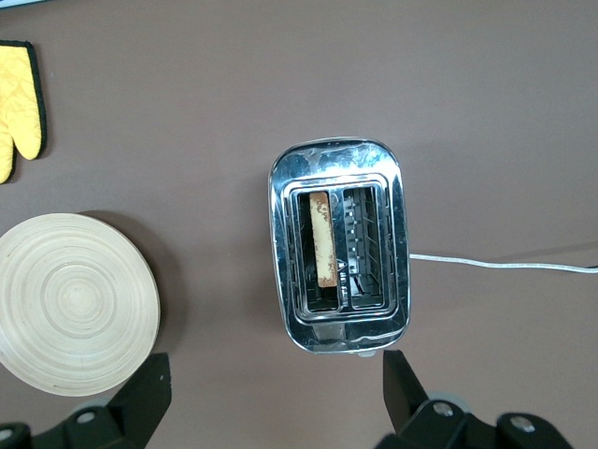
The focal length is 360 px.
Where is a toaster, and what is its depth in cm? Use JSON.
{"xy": [392, 253], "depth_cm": 41.8}
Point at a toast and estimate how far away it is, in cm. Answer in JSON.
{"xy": [322, 239], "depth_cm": 40.9}
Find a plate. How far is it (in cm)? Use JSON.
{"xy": [75, 303], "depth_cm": 59.7}
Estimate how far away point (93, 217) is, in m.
0.611
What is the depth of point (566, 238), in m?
0.584
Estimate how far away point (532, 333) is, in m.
0.602
